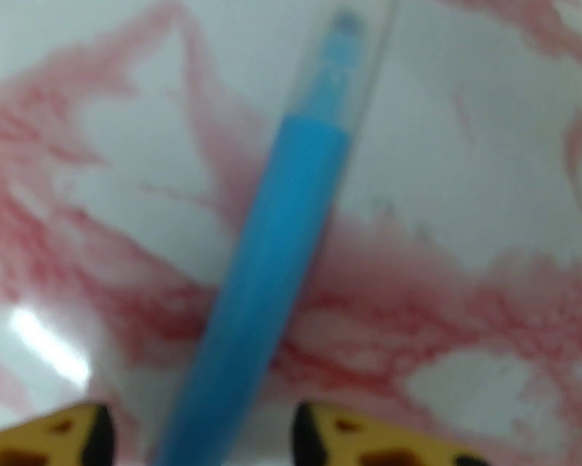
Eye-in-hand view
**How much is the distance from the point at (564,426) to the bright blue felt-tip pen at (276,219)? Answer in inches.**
4.4 inches

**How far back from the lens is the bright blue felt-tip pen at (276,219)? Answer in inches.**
3.7 inches

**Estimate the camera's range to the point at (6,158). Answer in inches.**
3.9 inches

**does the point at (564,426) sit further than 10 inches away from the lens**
nope

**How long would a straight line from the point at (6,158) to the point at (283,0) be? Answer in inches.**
3.0 inches

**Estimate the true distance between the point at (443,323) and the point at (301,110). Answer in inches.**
2.4 inches

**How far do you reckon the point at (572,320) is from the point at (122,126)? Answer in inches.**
5.0 inches

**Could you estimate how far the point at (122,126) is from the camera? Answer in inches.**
4.0 inches

